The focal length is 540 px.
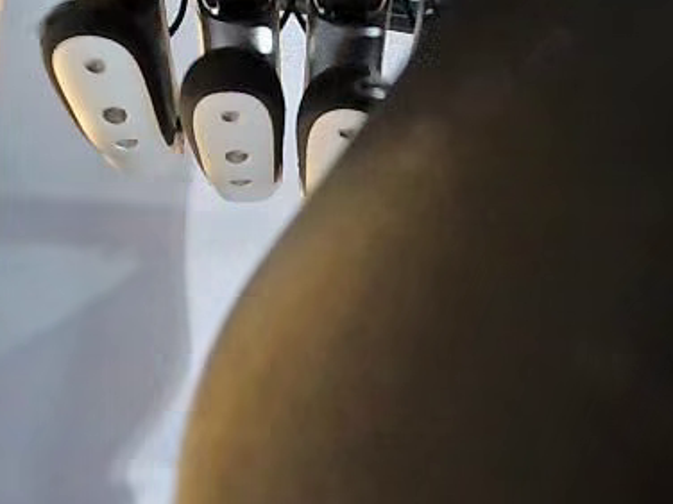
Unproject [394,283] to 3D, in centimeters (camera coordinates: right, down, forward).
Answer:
(0.6, 0.3, 5.2)

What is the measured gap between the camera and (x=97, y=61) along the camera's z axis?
8.4 centimetres

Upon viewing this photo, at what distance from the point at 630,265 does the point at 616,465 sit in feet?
0.048

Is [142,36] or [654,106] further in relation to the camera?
[142,36]

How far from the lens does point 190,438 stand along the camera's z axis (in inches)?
2.45

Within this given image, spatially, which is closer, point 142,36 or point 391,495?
point 391,495

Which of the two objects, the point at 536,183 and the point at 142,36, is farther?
the point at 142,36

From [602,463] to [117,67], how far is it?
0.084m

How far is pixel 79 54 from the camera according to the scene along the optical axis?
8.2 centimetres

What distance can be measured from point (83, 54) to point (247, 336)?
55mm

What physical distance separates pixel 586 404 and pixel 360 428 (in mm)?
18

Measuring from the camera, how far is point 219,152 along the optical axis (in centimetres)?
10.3

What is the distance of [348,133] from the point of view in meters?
0.094

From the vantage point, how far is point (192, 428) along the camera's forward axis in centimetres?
6.1

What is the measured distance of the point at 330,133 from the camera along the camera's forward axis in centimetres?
9.5

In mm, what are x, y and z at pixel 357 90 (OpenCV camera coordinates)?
(4, -28, 92)

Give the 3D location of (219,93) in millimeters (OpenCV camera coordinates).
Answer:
(-20, -28, 92)

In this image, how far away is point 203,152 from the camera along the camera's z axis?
103 mm

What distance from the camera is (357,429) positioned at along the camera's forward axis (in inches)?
1.97

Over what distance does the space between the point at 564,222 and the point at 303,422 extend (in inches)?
1.17
